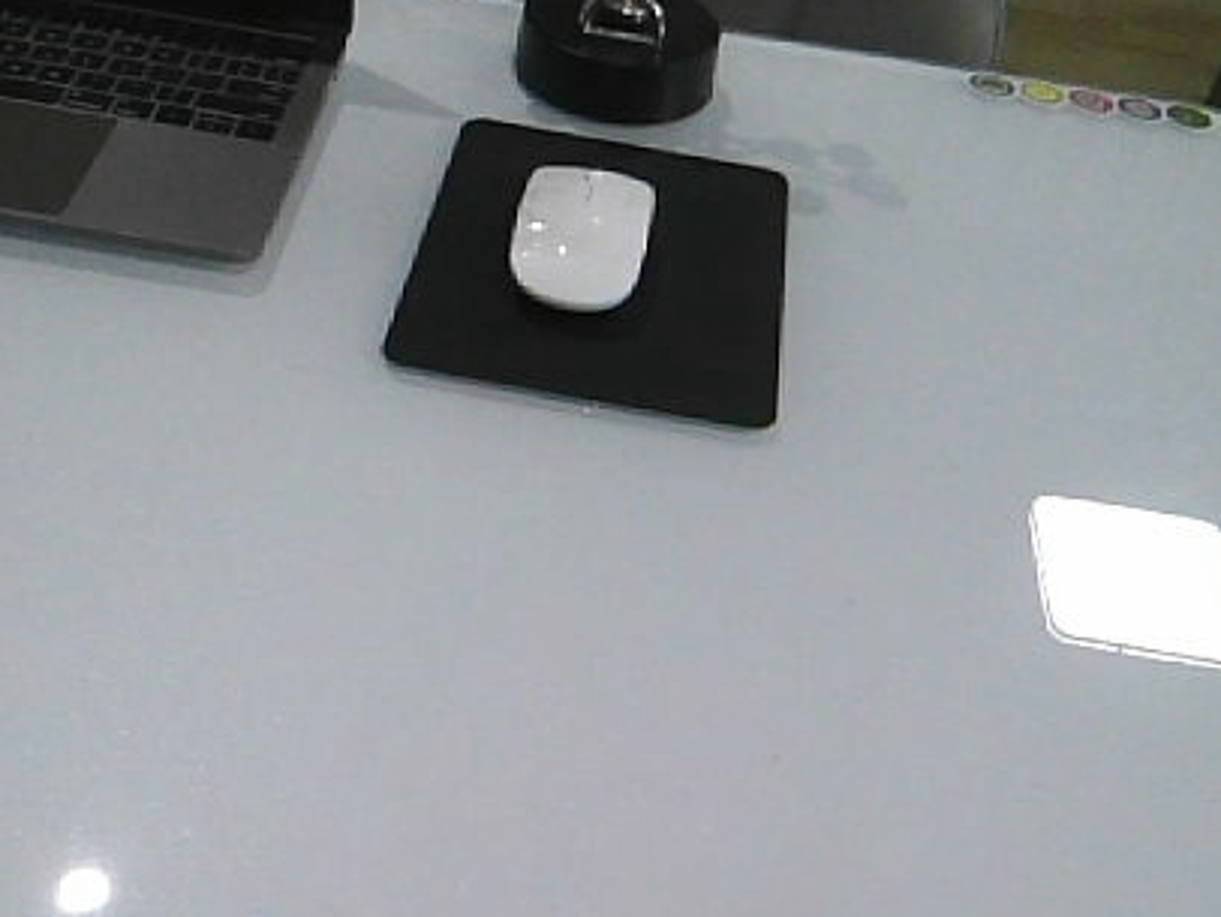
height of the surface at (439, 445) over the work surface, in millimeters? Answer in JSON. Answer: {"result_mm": 0}
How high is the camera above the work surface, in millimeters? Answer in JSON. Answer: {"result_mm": 372}
